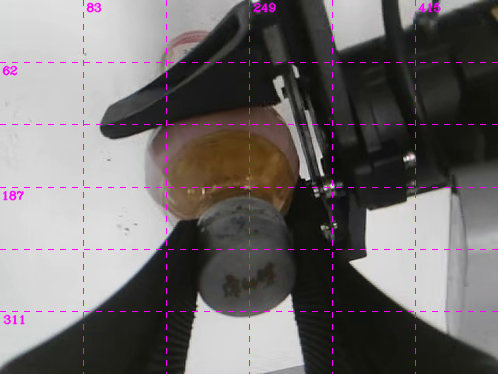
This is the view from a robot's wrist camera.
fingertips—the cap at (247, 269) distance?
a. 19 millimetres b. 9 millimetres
a.
